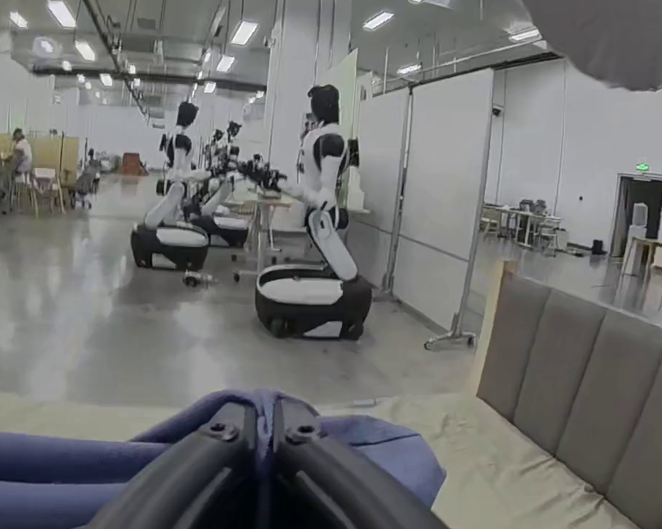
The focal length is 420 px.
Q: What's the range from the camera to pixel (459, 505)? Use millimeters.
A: roughly 668 mm
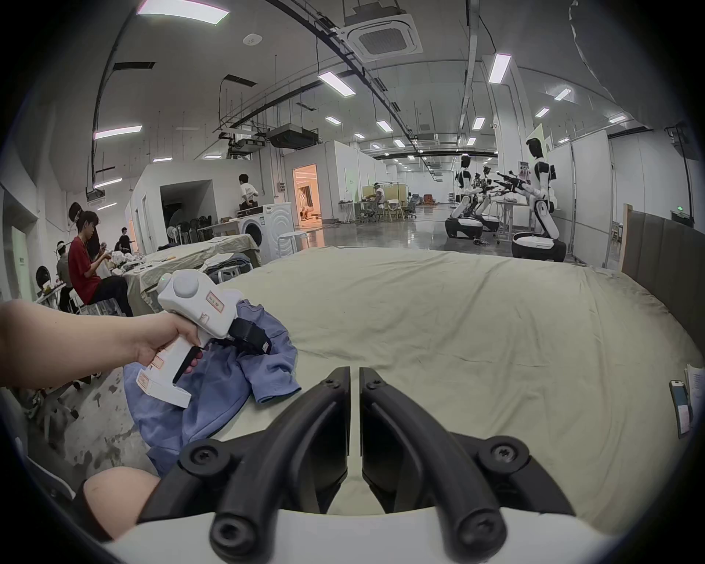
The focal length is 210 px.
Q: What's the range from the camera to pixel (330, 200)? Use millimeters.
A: roughly 7391 mm
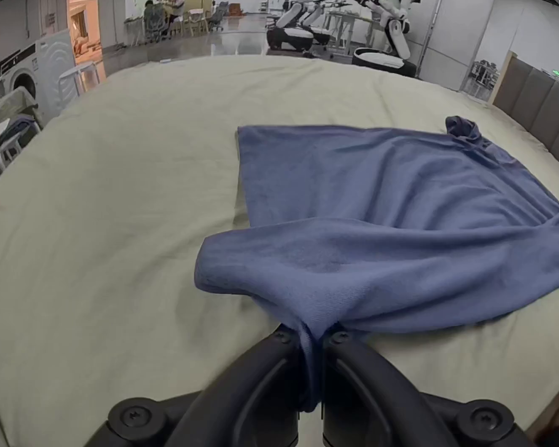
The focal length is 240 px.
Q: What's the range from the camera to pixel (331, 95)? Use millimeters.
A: roughly 504 mm
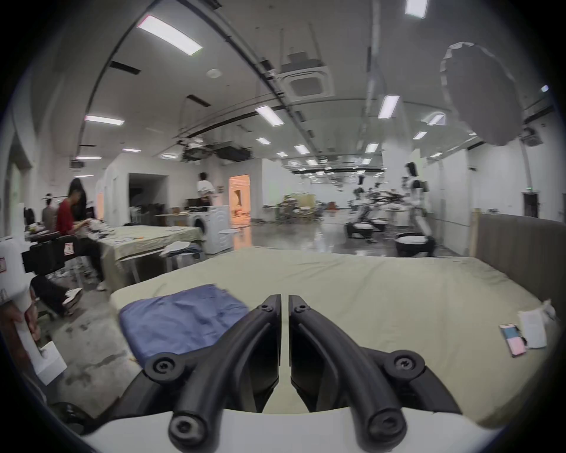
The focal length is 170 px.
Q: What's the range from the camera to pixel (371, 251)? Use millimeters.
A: roughly 2803 mm
